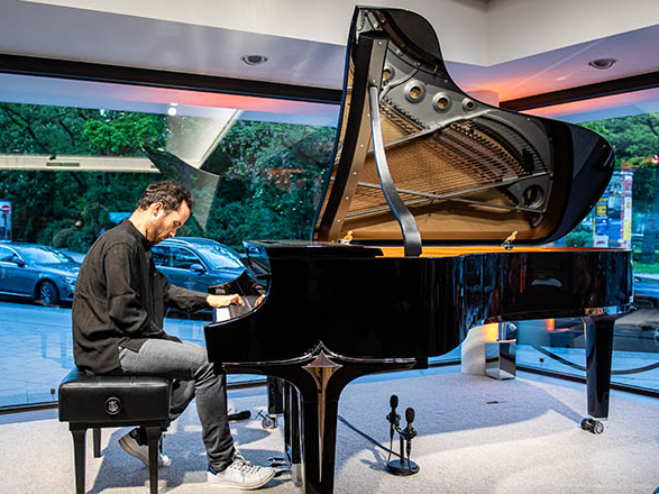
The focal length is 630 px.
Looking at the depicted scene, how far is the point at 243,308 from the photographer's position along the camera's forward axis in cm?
304

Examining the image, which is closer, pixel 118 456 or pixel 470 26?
pixel 118 456

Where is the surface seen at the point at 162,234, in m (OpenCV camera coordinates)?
(-0.78, -0.06, 2.94)

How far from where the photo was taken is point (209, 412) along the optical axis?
276cm

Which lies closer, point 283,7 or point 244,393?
point 283,7

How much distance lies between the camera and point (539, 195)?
378 cm

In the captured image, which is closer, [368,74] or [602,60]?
[368,74]

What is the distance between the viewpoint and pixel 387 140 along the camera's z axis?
130 inches

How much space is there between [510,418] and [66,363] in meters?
2.92

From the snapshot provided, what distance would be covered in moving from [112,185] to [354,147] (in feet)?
6.74

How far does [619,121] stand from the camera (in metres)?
4.87

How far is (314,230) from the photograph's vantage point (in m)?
3.23

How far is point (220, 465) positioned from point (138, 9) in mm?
2369

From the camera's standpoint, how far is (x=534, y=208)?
12.4 feet

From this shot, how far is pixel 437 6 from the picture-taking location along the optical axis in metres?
4.26

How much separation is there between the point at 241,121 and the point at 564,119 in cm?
263

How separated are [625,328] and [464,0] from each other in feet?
8.77

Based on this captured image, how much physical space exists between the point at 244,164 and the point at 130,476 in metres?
2.42

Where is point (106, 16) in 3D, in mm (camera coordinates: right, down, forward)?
(-1185, -1223, 3346)

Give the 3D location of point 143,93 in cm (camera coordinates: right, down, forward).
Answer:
(-129, -106, 438)

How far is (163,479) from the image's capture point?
2.98 metres

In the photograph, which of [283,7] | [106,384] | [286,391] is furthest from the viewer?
[283,7]

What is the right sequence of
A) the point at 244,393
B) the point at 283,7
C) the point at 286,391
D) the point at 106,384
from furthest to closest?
the point at 244,393 > the point at 283,7 > the point at 286,391 > the point at 106,384
